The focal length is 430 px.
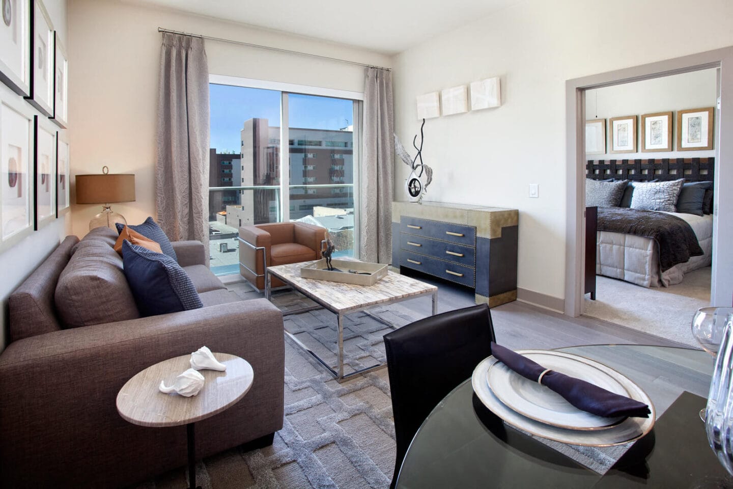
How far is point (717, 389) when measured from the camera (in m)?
0.69

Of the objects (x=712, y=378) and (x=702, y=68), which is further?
(x=702, y=68)

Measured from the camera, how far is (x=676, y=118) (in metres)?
5.74

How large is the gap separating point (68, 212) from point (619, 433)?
4.11 metres

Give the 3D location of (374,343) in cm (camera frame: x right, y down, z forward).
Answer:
(6, 71, 306)

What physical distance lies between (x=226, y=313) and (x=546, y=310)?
9.88 ft

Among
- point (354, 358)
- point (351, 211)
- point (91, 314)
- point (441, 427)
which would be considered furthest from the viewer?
point (351, 211)

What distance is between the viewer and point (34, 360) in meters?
1.38

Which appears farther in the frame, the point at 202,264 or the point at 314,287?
the point at 202,264

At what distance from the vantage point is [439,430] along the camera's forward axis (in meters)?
1.01

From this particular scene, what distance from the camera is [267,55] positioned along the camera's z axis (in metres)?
4.67

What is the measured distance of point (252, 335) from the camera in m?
1.80

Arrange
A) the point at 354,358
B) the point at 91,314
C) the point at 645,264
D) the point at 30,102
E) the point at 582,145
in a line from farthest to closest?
the point at 645,264
the point at 582,145
the point at 354,358
the point at 30,102
the point at 91,314

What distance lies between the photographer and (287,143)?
506 centimetres

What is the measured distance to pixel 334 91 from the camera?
5.20m

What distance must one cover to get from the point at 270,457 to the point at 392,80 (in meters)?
4.90

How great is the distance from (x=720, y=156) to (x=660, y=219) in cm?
205

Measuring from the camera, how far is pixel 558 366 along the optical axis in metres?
1.13

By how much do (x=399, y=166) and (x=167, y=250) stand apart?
3.33 m

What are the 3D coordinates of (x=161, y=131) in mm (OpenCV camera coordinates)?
(-1959, -1080, 4066)

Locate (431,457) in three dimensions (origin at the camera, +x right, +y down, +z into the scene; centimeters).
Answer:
(14, 46, 92)

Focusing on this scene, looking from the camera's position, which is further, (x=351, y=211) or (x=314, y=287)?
(x=351, y=211)

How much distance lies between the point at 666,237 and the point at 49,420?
5.01 m
